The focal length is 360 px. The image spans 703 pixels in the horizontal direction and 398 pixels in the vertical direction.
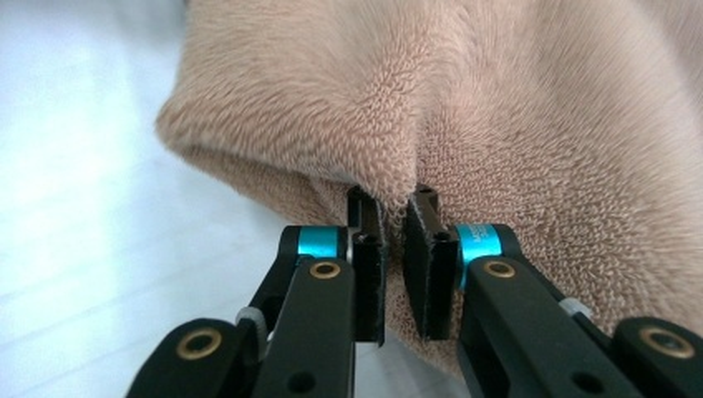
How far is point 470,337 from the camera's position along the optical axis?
0.073 metres

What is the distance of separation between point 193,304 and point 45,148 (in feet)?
0.378

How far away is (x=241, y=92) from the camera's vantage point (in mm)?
106

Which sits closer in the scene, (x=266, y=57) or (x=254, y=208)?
(x=266, y=57)

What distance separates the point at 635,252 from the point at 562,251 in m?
0.020

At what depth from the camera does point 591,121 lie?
5.75 inches

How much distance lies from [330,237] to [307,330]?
0.031 m

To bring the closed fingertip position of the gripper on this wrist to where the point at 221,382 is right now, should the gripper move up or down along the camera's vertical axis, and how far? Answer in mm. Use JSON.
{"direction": "down", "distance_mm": 19}

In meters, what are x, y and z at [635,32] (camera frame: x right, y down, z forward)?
(0.134, -0.078, 0.168)

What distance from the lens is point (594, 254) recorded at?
0.383 ft

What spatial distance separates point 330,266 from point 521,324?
0.035 m

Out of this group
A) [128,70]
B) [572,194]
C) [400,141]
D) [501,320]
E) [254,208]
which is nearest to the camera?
[501,320]

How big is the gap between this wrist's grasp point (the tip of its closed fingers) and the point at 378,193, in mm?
13

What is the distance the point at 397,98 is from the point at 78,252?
145mm

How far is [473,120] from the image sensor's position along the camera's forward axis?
0.487ft

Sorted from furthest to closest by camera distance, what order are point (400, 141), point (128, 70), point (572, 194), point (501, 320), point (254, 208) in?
point (128, 70), point (254, 208), point (572, 194), point (400, 141), point (501, 320)

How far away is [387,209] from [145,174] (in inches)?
4.94

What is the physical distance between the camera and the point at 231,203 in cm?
16.1

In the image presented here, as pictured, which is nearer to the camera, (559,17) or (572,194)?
(572,194)

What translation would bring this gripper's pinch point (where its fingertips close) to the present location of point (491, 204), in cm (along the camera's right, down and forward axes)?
(4.1, -0.4, 1.6)

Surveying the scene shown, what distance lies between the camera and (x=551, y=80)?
162 mm

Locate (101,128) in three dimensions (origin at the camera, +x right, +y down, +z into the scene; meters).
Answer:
(-0.126, -0.035, 0.180)

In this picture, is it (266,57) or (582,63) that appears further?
(582,63)

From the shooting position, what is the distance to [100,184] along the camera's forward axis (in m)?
0.166

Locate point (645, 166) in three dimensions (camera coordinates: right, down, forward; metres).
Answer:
(0.107, -0.012, 0.130)

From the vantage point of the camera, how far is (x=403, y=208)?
0.337 ft

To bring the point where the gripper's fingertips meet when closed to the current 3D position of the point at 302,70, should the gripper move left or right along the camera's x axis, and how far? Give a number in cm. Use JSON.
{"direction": "left", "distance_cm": 2.4}
